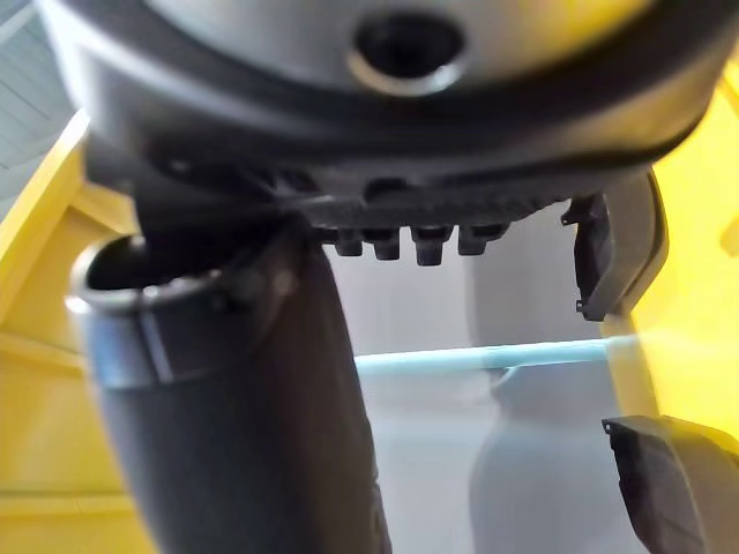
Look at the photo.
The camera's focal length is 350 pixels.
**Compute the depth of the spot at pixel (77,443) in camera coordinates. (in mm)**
122 mm

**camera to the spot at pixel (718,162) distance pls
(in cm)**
9.5 cm

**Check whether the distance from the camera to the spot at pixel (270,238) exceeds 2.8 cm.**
yes

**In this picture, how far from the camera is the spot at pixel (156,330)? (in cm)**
4.4 cm

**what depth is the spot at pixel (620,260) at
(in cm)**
9.6 cm

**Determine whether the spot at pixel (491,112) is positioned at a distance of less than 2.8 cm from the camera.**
no

